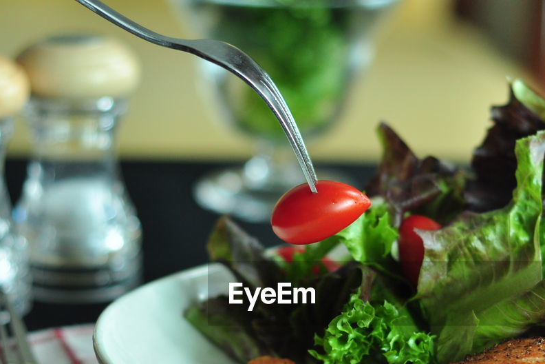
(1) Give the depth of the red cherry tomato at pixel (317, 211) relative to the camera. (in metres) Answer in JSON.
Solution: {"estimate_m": 0.43}
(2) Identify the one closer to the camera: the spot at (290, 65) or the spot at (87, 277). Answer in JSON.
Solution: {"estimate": "spot at (87, 277)"}
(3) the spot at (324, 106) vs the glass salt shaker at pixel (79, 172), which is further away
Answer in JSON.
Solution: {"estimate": "spot at (324, 106)"}
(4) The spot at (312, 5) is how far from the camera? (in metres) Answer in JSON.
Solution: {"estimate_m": 0.69}
